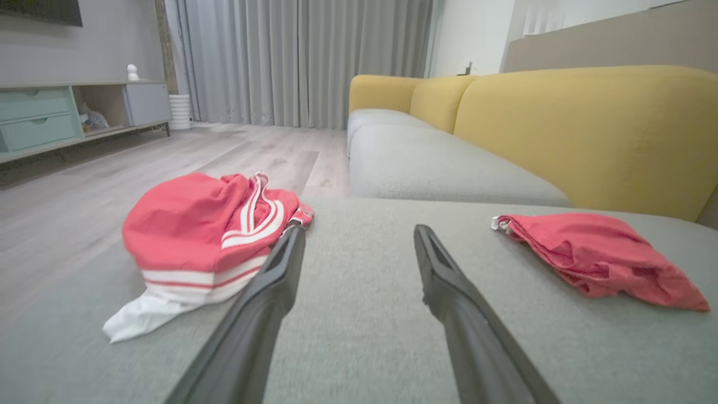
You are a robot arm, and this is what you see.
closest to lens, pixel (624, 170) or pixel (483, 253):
Pixel (483, 253)
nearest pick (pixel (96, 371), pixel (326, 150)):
Pixel (96, 371)
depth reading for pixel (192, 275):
0.225 metres
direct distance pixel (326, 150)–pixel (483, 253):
2.383 metres
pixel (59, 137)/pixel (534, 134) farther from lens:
Pixel (59, 137)
